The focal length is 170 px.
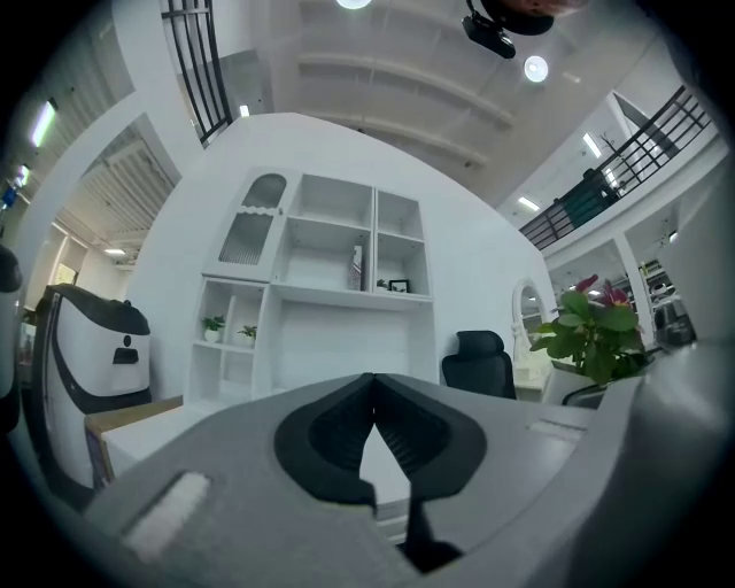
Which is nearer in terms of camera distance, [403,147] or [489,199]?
[403,147]

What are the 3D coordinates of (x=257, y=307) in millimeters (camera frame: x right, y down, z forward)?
(-559, 75, 780)

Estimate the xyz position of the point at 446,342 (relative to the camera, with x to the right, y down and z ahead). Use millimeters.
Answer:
(455, 301, 961)

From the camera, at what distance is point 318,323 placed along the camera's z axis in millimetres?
883

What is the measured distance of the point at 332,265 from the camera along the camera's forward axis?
95.5 centimetres

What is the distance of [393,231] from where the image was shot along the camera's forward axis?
114.4cm

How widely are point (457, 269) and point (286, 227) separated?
1105mm

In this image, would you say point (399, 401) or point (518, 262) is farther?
point (518, 262)

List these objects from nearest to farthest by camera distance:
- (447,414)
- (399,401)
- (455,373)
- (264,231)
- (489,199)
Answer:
(447,414), (399,401), (264,231), (455,373), (489,199)

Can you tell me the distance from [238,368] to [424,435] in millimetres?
943

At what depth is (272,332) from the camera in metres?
0.685

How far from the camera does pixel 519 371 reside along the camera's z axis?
0.947m

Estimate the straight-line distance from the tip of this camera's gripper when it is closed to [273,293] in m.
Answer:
0.688

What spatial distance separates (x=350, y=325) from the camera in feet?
3.005

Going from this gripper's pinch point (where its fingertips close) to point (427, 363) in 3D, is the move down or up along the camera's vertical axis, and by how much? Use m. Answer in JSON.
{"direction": "down", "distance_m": 0.275}

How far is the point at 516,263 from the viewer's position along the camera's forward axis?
139.9 cm

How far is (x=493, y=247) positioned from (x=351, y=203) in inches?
51.08

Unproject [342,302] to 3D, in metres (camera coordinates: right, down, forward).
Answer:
(-0.130, 0.051, 0.836)

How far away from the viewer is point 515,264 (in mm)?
1387

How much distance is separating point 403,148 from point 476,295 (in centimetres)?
483.6

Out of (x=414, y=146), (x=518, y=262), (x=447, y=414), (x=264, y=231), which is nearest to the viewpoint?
(x=447, y=414)

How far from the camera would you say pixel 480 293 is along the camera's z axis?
45.26 inches

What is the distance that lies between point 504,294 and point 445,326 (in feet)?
2.374

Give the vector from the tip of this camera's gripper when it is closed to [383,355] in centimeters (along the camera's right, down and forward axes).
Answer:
(6.4, 28.9, 79.3)

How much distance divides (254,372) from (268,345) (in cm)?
14.9

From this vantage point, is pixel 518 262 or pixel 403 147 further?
pixel 403 147

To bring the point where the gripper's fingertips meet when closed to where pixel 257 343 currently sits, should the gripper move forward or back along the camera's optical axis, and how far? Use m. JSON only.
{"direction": "forward", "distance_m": 0.411}
